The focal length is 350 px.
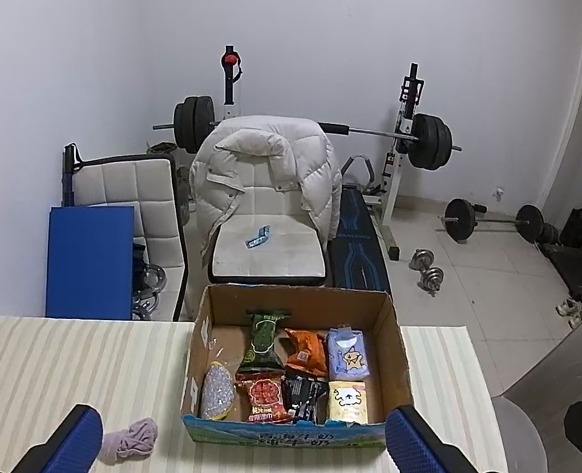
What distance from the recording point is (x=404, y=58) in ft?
6.153

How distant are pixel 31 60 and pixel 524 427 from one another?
1851mm

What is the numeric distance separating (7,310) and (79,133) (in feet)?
2.366

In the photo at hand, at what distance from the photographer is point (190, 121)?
1.677m

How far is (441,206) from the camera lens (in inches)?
99.60

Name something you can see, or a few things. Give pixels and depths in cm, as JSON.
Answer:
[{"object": "snack box", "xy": [397, 352], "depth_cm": 54.2}, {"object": "striped table", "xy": [69, 363], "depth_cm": 55.0}]

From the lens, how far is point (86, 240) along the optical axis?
3.312 ft

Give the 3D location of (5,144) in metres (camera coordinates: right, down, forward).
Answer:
(-0.745, -0.308, 0.698)

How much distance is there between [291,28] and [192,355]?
6.150 feet

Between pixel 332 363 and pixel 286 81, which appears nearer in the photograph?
pixel 332 363

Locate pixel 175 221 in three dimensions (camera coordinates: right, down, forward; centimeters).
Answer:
(-40.0, -6.3, 118.2)

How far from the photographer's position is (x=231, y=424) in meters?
0.411

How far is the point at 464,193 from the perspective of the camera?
8.167ft

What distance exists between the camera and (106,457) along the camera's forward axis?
1.371 feet

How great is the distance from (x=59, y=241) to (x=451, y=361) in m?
1.175

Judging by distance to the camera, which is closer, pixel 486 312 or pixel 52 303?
pixel 52 303

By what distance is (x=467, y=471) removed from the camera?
6.9 cm

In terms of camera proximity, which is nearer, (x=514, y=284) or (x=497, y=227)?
(x=514, y=284)
